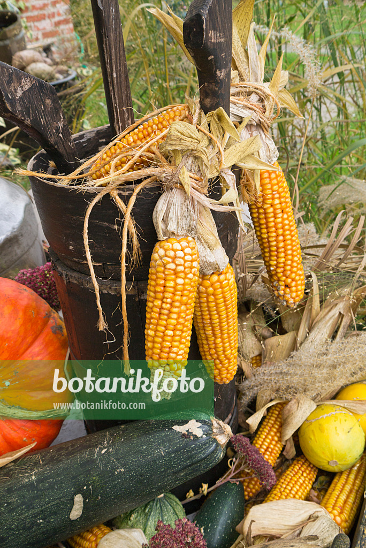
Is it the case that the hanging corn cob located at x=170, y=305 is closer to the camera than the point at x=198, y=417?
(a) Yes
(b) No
(a)
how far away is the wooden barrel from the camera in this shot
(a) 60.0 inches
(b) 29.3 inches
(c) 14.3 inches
(b)
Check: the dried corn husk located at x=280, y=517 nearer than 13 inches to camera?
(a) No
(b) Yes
(a)
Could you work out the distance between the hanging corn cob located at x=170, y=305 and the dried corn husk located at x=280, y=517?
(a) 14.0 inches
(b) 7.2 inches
(a)
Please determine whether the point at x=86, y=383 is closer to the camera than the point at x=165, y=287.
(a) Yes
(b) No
(b)
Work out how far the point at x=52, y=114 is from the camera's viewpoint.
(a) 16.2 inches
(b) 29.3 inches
(b)
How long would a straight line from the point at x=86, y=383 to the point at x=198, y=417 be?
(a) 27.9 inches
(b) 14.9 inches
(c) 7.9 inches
(c)
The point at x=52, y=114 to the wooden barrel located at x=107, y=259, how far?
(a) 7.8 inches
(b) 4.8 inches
(a)
